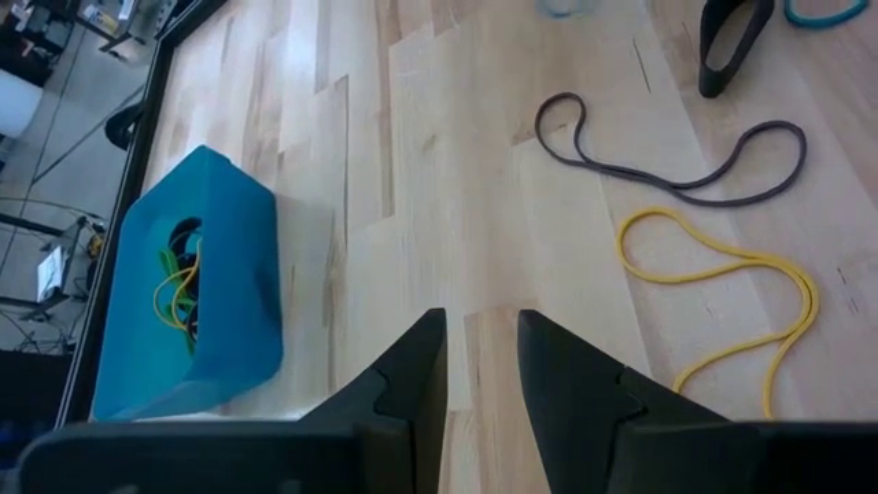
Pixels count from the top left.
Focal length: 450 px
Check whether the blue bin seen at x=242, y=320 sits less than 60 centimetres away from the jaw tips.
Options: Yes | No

Yes

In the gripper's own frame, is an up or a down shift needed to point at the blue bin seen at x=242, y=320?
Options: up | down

down

